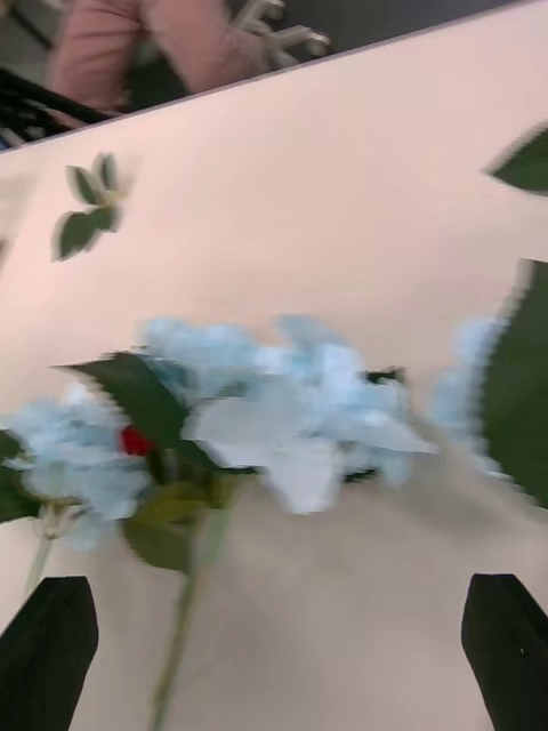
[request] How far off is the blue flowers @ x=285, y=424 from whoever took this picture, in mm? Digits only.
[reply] 193
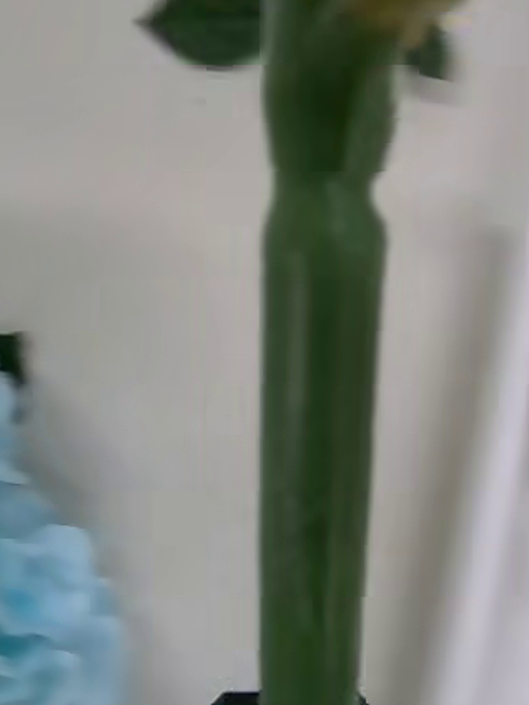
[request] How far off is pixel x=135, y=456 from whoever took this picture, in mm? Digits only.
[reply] 337
